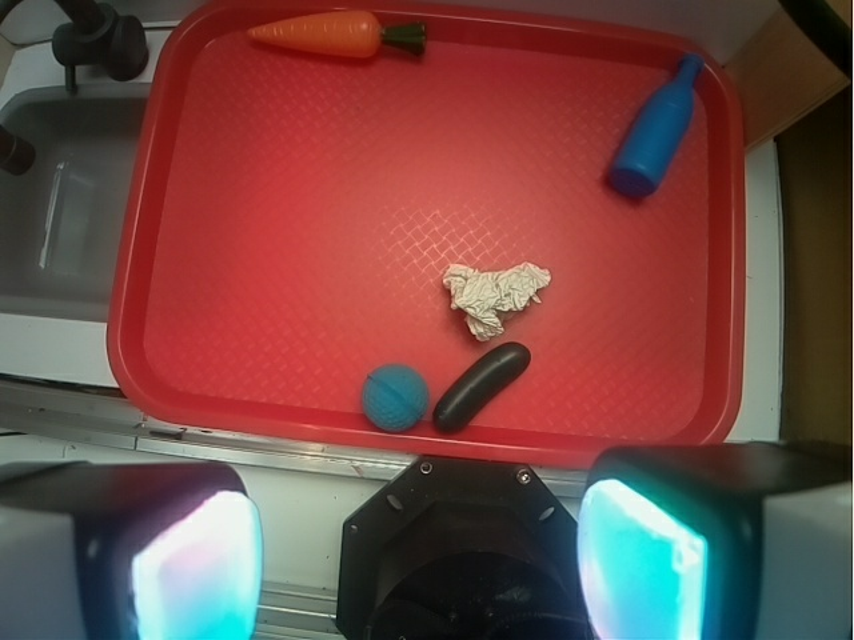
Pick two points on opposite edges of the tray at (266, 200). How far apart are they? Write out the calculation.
Physical size ≈ 42.3 cm
Opposite edges: (128, 199), (744, 260)
Size in pixels = √((744 − 128)² + (260 − 199)²) = 619 px
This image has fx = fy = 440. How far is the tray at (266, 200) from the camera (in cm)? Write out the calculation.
Distance = focal length × physical size ÷ size in pixels = 440 × 42.3 ÷ 619 = 30.1 cm
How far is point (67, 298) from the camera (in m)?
0.319
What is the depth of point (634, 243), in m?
0.301
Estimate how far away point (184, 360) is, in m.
0.297
